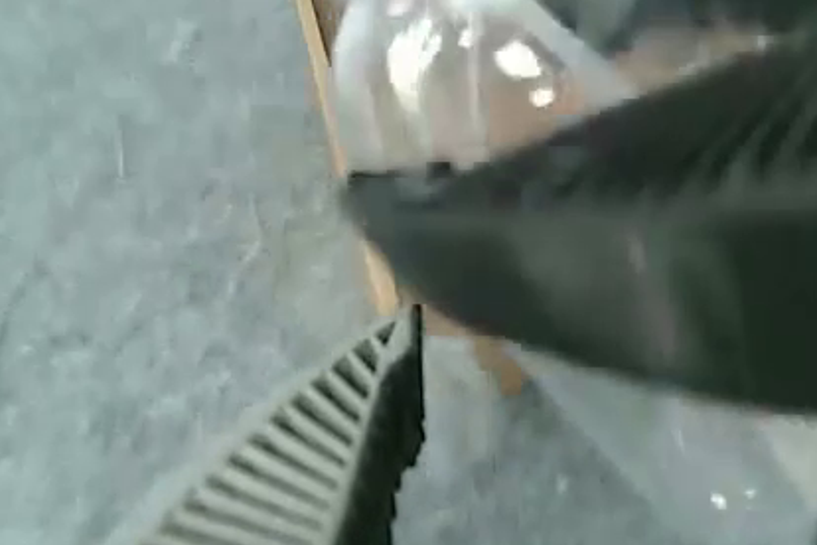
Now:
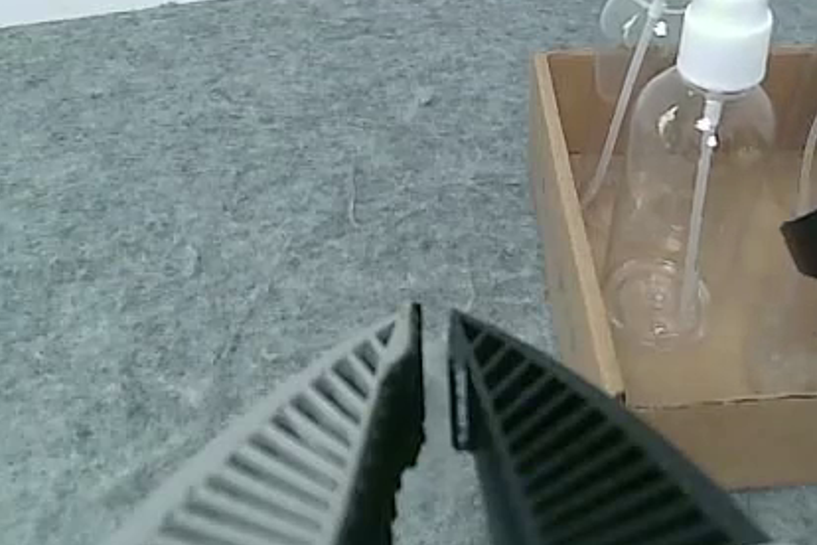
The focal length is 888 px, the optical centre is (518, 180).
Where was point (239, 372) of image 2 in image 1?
[10, 360]
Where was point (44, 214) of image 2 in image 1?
out of view
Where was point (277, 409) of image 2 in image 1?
on the gripper
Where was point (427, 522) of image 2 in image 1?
hidden
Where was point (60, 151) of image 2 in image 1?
out of view
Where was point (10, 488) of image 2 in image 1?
out of view
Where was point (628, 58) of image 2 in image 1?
out of view
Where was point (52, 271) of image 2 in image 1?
out of view
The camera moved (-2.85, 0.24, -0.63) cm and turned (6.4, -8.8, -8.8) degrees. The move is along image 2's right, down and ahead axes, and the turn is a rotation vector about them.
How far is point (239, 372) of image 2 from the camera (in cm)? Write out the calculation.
Match in image 1: (10, 360)
Lens distortion: small
Corrected for the turn = (10, 360) rotated by (-6.4, 8.8, 8.8) degrees = (141, 382)
Shift in x = 141 − 239 = -98 px
Pixels from centre = 141 − 518 = -377 px
Depth = (focal length × move right − pixels from centre × move ahead) / shift = (888 × (-2.85) − (-377) × (-0.63)) / (-98) = (-2530.8 − 237.51) / (-98) = -2768.31 / (-98) = 28.2 cm
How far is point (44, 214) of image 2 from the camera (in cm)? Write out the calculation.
Match in image 1: out of view, so can't triangulate
Estimated depth ≈ 33.7 cm
